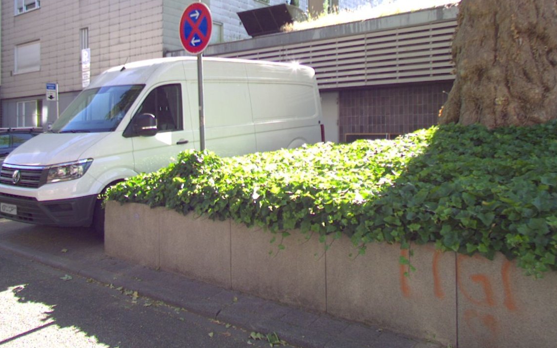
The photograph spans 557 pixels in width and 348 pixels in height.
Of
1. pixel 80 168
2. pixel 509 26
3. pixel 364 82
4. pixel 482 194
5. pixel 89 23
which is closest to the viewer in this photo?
pixel 482 194

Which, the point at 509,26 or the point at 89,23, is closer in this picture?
the point at 509,26

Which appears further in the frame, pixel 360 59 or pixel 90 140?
pixel 360 59

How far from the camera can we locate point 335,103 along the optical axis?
14268mm

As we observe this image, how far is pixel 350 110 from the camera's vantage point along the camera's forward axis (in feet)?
46.0

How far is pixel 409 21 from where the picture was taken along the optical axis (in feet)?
39.3

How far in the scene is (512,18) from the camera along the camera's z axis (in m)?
6.48

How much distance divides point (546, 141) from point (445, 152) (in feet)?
3.96

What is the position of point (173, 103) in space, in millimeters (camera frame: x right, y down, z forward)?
(-1518, -993, 6942)

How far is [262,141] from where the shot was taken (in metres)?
8.89

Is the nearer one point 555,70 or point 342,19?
point 555,70

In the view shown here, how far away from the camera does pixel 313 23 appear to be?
559 inches

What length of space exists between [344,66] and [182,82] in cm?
670

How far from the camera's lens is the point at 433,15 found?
11.7m

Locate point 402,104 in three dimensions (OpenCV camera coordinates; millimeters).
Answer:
(3206, -1786, 13236)

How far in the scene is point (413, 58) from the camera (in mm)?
13441

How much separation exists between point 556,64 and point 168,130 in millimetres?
5191

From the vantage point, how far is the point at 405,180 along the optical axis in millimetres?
4512

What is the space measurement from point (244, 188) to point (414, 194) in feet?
4.99

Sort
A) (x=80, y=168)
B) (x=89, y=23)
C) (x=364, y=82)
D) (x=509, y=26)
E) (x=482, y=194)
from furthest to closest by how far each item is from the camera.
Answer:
(x=89, y=23) → (x=364, y=82) → (x=509, y=26) → (x=80, y=168) → (x=482, y=194)

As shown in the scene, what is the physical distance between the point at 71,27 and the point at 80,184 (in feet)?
53.3

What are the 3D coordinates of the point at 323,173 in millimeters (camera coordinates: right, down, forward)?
(452, -10, 5176)

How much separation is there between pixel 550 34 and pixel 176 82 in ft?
16.4
